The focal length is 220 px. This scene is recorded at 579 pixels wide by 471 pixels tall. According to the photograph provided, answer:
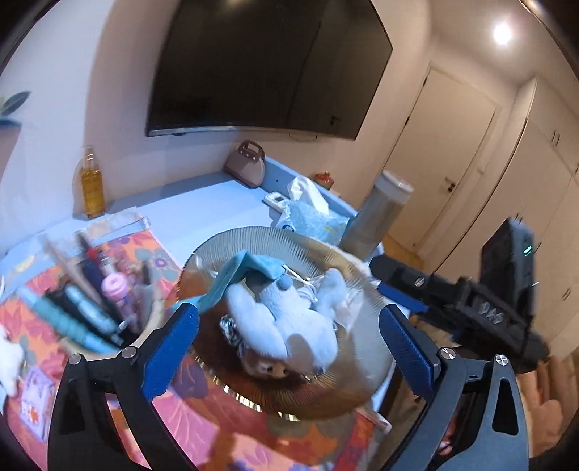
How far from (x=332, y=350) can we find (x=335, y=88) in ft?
2.306

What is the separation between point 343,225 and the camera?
45.3 centimetres

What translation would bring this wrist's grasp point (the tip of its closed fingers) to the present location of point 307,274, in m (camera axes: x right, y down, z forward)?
(0.034, 0.021, 0.247)

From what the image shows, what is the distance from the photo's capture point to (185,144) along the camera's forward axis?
1.400 ft

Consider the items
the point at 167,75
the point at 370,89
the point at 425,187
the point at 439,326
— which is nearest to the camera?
the point at 439,326

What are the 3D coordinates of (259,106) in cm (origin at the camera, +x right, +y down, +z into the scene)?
(-5.9, -28.5, 40.4)

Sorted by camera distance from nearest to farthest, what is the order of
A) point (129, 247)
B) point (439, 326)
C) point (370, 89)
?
point (439, 326) → point (129, 247) → point (370, 89)

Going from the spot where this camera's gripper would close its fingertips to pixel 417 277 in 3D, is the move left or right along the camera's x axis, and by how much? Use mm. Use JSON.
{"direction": "right", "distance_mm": 90}

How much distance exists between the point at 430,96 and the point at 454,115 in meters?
0.315

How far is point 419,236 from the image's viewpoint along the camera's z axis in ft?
7.447

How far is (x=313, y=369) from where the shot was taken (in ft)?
0.604

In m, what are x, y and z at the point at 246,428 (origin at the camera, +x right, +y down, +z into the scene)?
(-0.042, 0.194, 0.169)

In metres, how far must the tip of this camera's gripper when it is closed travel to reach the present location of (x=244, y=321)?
0.068

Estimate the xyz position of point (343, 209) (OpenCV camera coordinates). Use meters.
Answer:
(0.128, -0.072, 0.490)

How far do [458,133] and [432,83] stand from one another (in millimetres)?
586

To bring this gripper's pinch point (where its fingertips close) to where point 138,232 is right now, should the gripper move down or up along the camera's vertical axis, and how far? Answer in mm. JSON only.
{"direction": "up", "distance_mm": 50}

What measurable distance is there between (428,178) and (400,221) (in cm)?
61.6

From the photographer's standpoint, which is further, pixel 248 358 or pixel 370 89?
pixel 370 89

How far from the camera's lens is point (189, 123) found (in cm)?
30.6

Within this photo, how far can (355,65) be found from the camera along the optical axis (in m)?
0.557

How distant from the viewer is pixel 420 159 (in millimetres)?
1945

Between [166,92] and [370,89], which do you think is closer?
[166,92]

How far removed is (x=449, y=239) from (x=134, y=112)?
2.530 meters

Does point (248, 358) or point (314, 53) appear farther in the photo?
point (314, 53)

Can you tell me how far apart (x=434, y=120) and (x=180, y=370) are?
2603mm

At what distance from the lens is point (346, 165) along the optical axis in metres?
1.342

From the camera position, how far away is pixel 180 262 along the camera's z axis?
1.019 feet
